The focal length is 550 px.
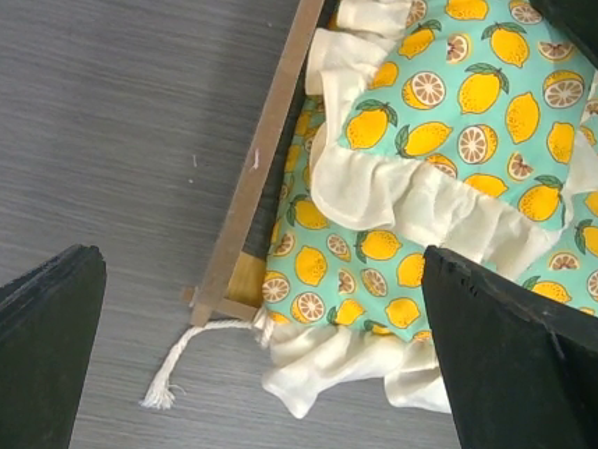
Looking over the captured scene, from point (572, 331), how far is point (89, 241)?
0.40 meters

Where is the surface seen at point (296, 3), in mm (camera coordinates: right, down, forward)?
(-3, -204, 494)

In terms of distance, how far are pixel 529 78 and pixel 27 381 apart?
0.873 feet

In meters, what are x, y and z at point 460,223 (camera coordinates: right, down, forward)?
(0.083, -0.001, 0.287)

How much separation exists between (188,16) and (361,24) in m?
0.24

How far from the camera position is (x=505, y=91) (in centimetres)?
27.6

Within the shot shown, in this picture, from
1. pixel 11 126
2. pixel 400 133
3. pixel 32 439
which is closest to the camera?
pixel 32 439

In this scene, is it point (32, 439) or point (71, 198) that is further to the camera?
point (71, 198)

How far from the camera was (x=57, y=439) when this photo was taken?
0.12 meters

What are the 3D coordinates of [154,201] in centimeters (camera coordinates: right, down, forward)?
(-12.0, -1.9, 44.7)

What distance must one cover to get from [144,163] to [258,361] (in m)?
0.19

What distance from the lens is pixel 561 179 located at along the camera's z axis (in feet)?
0.93

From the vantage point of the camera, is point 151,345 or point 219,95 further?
point 219,95

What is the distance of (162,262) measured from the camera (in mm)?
442

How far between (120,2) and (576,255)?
0.41m

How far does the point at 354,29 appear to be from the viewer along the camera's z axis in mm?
296

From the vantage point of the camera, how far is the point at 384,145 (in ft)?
0.91

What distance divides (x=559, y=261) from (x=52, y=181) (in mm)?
373

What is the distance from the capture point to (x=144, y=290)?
0.44m

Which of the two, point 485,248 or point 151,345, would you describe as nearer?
point 485,248

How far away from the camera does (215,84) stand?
469 millimetres

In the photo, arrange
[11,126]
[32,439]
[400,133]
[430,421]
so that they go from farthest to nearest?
1. [430,421]
2. [11,126]
3. [400,133]
4. [32,439]

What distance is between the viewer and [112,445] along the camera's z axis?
417 mm
